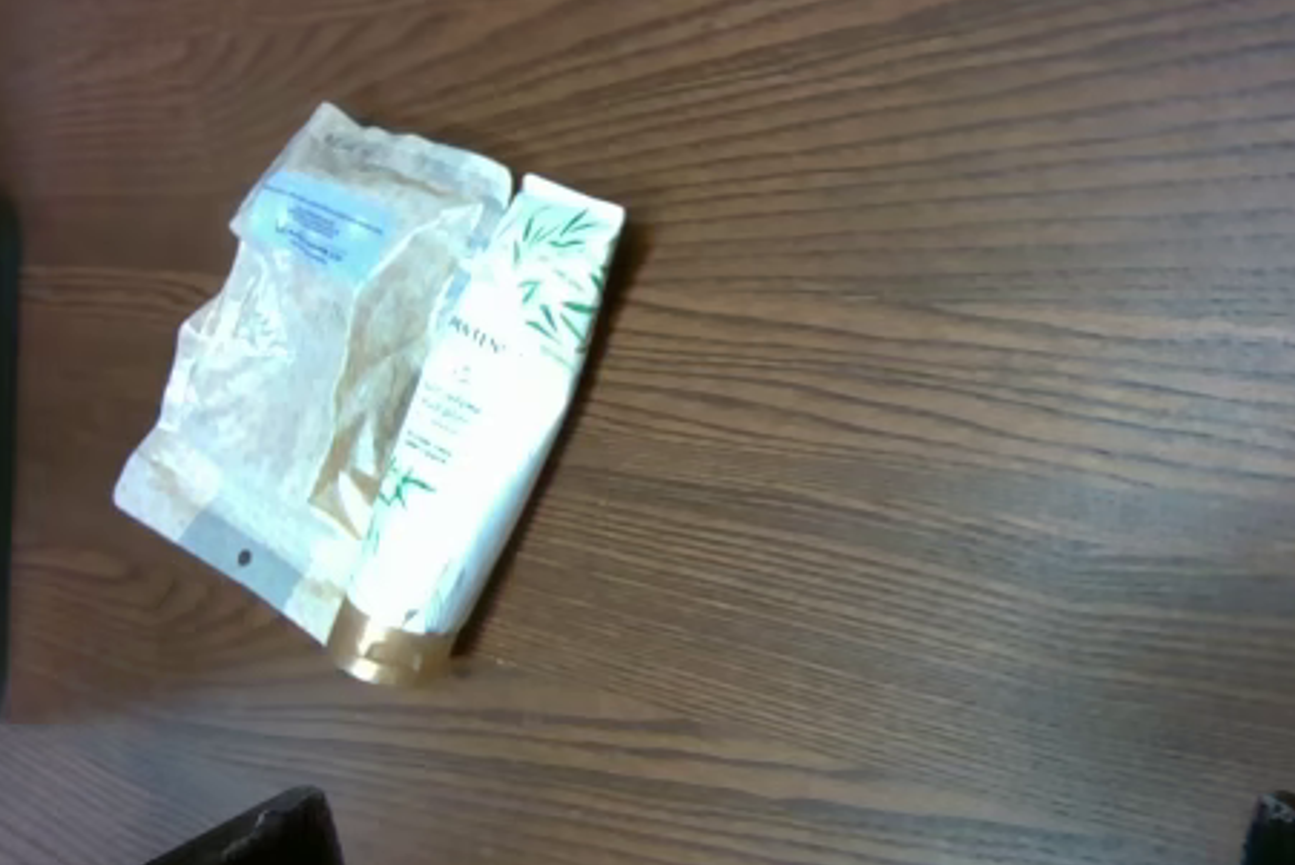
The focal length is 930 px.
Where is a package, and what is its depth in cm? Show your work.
Location: (254, 472)
Edges: (218, 566), (398, 137)
Span in pixels = √((398 - 218)² + (566 - 137)²) = 465 px
True span ≈ 21.9 cm
Depth = focal length · true span / span in pixels = 930 · 21.9 / 465 = 43.8 cm
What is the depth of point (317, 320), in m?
0.407
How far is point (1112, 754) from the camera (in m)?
0.295
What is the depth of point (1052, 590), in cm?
30.3
